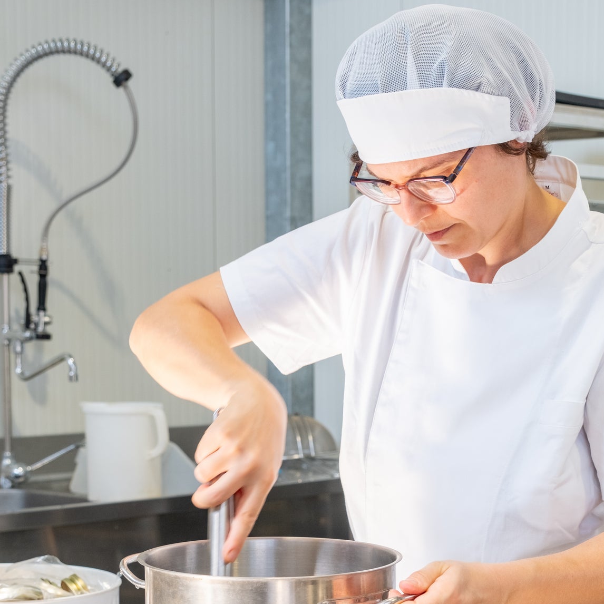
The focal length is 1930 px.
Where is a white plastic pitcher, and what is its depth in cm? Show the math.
Pixel: (125, 449)
Opposite edges: (124, 499), (125, 400)
Apparent size = √((125 − 124)² + (499 − 400)²) = 99 px
Real size ≈ 22.0 cm
Distance = focal length × real size ÷ apparent size = 1930 × 22.0 ÷ 99 = 428.9 cm
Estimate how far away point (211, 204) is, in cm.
538.2
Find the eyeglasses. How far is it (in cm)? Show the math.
Pixel: (412, 186)
Opposite edges: (352, 186), (454, 181)
Apparent size = √((454 − 352)² + (186 − 181)²) = 102 px
Real size ≈ 11.4 cm
Distance = focal length × real size ÷ apparent size = 1930 × 11.4 ÷ 102 = 215.7 cm
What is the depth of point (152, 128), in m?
5.105
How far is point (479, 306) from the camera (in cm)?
238.8
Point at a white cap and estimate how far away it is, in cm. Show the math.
Pixel: (442, 84)
Opposite edges: (335, 93), (551, 74)
Apparent size = √((551 − 335)² + (93 − 74)²) = 217 px
Real size ≈ 24.4 cm
Distance = focal length × real size ÷ apparent size = 1930 × 24.4 ÷ 217 = 217.0 cm
